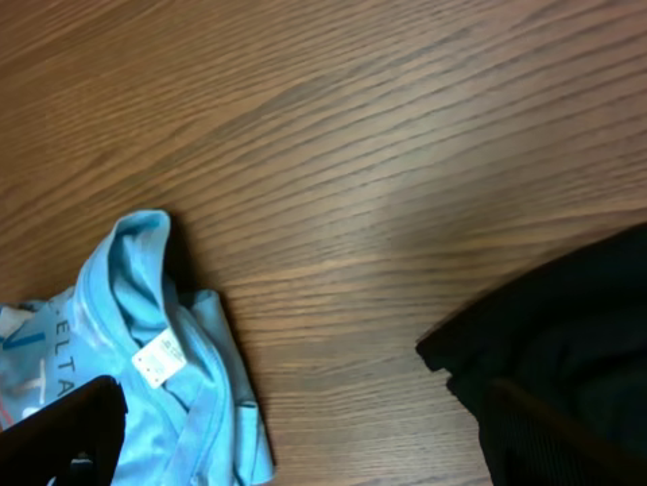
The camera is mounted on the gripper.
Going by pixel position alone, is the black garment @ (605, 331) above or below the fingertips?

above

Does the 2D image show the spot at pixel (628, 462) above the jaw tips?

no

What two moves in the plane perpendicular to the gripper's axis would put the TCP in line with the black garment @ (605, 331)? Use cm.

17.3 cm to the right; 7.8 cm down

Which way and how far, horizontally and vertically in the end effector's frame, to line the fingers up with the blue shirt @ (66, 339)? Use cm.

17.0 cm to the left; 12.4 cm down

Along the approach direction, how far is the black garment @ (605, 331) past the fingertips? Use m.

~0.132 m

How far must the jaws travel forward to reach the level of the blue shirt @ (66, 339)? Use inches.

~7.2 in

